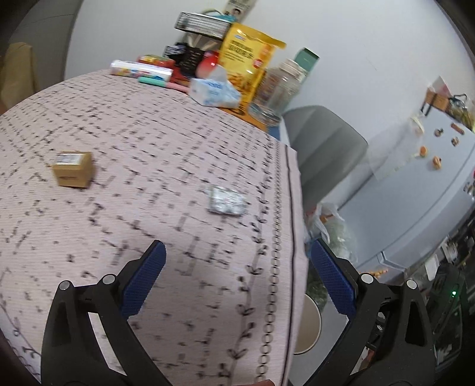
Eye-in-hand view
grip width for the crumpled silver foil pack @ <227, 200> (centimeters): 3
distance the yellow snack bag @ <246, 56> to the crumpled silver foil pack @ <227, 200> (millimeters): 575
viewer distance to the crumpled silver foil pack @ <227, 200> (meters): 0.21
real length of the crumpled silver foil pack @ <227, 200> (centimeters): 5
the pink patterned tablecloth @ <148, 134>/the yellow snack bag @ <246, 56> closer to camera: pink patterned tablecloth
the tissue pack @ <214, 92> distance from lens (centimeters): 42
